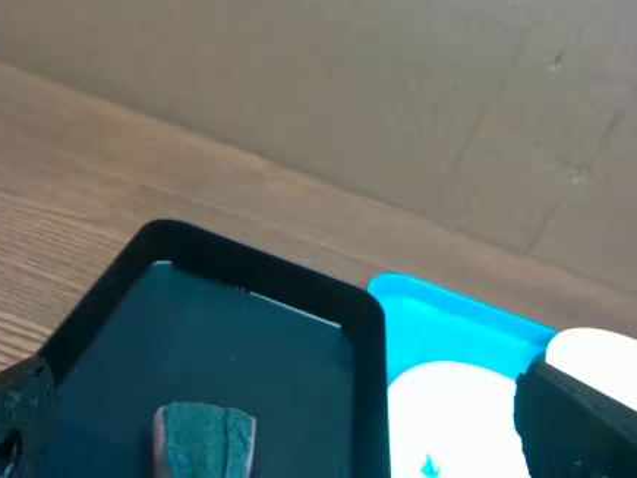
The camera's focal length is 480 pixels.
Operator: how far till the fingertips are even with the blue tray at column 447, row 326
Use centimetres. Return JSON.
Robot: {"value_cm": 27.1}
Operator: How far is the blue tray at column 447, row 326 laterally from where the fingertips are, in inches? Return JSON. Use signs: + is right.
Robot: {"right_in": 5.7}
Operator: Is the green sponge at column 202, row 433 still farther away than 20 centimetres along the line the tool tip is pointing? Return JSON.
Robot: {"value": false}
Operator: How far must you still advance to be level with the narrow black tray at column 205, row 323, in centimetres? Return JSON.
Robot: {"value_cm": 19.5}
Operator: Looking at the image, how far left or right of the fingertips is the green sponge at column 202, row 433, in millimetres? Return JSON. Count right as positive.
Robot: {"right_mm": -41}
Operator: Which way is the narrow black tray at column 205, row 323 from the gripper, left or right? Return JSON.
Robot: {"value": "left"}
